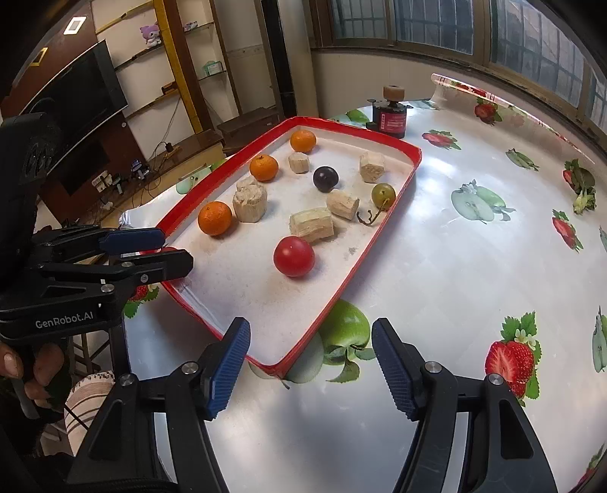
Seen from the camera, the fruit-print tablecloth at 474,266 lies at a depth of 178 millimeters.
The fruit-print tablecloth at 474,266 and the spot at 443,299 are 53 millimeters apart.
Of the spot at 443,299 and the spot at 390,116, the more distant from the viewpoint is the spot at 390,116.
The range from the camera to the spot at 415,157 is 253 millimeters.
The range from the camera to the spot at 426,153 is 297 millimeters.
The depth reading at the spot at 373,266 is 194 millimeters.
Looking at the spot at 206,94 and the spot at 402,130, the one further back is the spot at 206,94.
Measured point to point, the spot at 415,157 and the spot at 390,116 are 104 millimeters apart.
